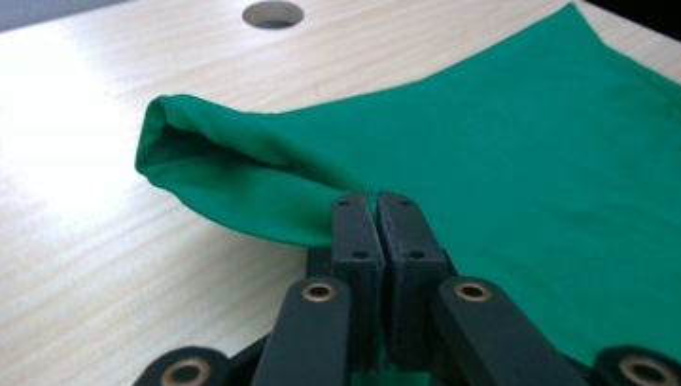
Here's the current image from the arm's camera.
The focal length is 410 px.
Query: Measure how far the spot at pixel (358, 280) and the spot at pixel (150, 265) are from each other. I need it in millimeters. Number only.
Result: 134
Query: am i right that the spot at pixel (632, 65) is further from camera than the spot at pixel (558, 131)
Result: Yes.
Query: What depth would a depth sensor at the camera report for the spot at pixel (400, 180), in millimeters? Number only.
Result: 217
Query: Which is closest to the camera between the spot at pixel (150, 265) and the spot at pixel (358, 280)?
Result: spot at pixel (358, 280)
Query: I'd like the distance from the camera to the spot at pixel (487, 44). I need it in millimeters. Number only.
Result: 317
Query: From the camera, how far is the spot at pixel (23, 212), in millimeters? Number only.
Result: 195
